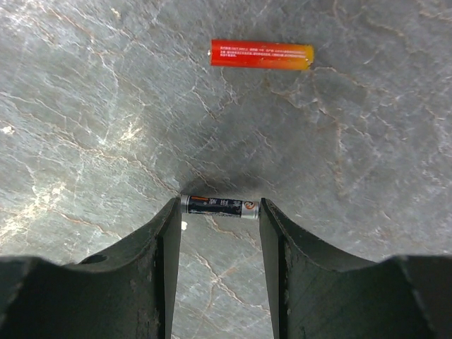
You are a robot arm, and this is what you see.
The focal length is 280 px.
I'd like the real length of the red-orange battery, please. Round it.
4cm.
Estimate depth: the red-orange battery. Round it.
11cm.
